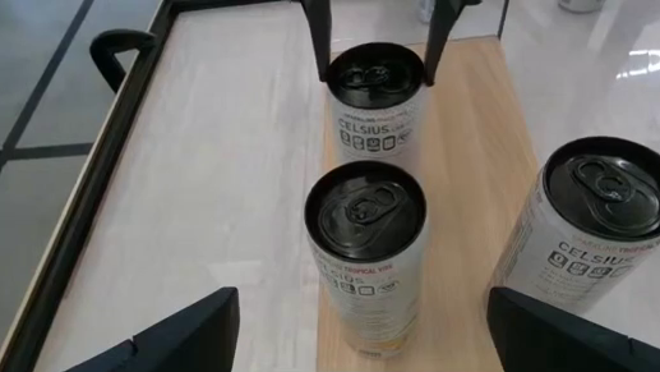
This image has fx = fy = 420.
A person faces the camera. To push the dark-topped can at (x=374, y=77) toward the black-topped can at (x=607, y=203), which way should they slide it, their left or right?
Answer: left
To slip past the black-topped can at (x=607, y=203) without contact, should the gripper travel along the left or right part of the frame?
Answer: left
